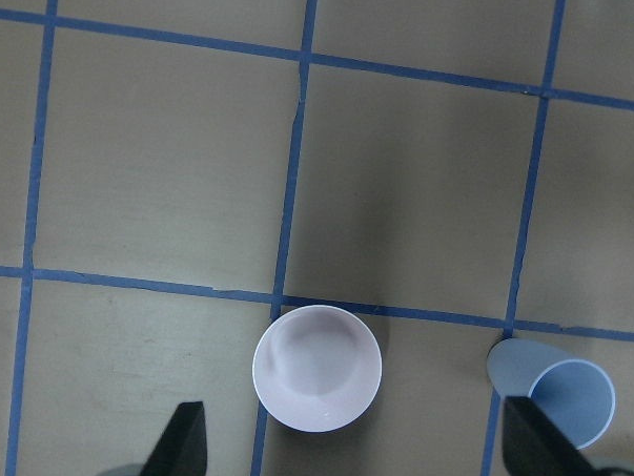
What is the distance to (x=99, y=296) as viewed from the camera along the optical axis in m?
0.484

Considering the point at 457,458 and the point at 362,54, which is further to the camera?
the point at 457,458

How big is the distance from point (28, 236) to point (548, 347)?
1.648 ft

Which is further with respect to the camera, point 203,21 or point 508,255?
point 508,255

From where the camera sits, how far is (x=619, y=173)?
0.505 m

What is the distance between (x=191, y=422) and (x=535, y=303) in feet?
1.526

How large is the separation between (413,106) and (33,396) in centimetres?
47.4

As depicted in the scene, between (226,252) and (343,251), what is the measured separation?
116 millimetres

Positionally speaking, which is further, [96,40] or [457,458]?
[457,458]

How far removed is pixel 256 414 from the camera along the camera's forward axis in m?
0.504

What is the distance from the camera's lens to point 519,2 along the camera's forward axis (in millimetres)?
482

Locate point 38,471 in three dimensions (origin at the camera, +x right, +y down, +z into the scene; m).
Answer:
(-0.280, 0.234, 0.495)

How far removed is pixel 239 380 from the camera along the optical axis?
1.639ft

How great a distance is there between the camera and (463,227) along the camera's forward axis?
500 mm

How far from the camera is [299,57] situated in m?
0.474

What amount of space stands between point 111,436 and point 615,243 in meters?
0.554

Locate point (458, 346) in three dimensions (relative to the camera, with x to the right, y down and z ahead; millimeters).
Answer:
(147, 112, 510)

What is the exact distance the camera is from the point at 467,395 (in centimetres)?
51.5

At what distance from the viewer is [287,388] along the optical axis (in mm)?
497

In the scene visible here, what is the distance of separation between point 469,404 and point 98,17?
1.740 ft

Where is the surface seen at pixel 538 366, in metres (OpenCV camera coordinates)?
(0.188, 0.109, 0.417)
